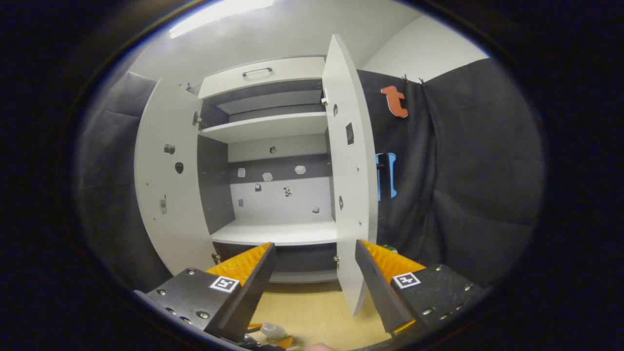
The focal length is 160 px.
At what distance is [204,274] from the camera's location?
6.4 cm

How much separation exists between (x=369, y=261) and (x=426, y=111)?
1.24 metres

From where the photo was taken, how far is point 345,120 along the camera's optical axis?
0.28m

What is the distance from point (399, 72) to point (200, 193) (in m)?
1.95

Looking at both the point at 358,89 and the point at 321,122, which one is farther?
the point at 321,122

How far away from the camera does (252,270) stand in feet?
0.29

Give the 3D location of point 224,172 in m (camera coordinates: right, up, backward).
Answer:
(-0.415, 0.034, -0.656)

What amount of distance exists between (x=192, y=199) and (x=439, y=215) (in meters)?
1.35

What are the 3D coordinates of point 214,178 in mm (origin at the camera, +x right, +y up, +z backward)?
(-402, 5, -547)

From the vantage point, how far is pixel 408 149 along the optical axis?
858mm

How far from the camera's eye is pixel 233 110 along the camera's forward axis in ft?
2.05

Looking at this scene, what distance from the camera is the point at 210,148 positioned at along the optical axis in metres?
0.52

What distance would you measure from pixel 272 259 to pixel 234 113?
31.23 inches

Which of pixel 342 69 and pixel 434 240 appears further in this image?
pixel 434 240

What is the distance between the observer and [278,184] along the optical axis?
29.22 inches

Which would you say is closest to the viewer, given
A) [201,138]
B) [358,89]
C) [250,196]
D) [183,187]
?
[358,89]

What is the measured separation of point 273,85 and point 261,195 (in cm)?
56.2

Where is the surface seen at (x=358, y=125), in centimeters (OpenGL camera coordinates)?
(6.8, 9.2, -21.4)

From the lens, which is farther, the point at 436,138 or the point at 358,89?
the point at 436,138

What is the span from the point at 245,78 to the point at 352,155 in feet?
1.62

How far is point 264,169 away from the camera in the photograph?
730 millimetres

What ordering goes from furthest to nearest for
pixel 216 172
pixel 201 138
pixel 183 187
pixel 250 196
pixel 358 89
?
pixel 250 196 > pixel 216 172 > pixel 201 138 > pixel 183 187 > pixel 358 89

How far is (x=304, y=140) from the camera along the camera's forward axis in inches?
28.97
